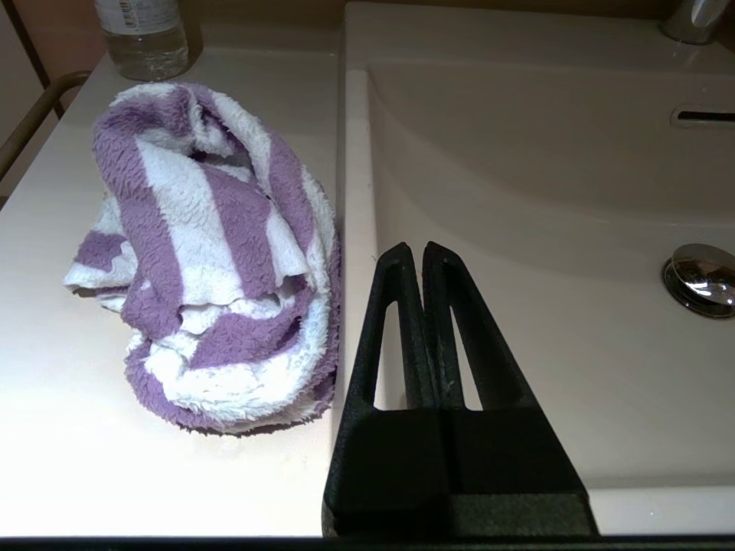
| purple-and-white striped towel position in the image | (207,253) |
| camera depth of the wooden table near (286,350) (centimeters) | No wooden table in this image |
